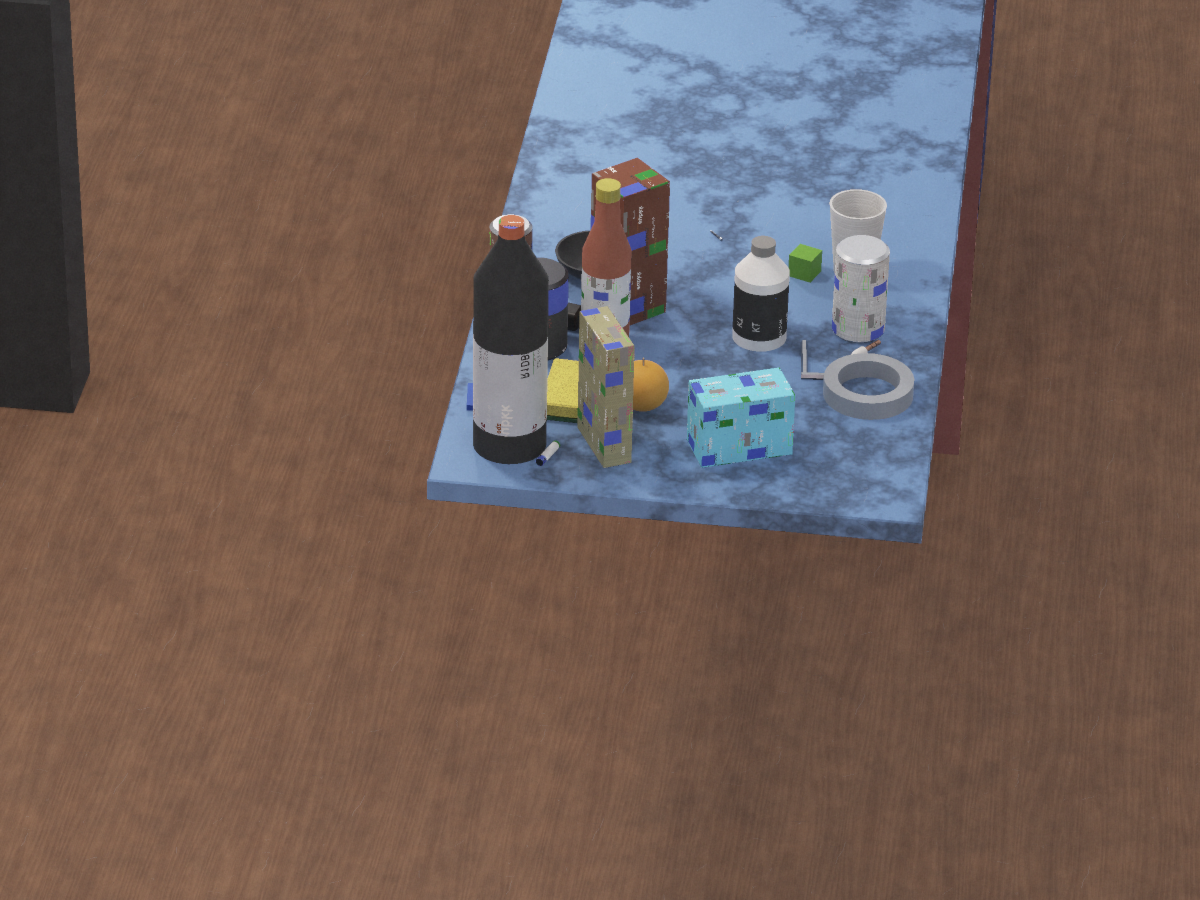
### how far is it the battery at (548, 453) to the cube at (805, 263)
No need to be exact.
0.5 m

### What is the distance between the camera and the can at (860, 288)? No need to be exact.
5.5 m

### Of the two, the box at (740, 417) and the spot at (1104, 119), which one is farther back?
the spot at (1104, 119)

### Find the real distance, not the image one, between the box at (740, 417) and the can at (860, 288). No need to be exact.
0.3 m

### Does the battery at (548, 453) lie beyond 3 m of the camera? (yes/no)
yes

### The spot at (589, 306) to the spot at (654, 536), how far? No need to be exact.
1.3 m

